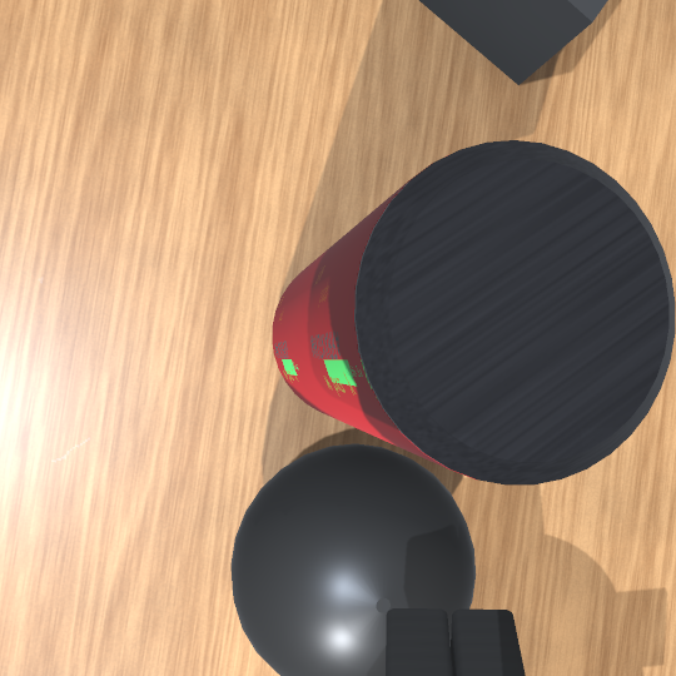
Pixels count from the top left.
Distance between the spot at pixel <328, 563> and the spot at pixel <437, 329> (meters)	0.088 m
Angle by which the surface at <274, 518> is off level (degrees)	63°
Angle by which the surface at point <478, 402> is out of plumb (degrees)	90°
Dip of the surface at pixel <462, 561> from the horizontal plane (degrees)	48°
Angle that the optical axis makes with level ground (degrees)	79°
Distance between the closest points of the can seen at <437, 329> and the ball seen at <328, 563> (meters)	0.005 m
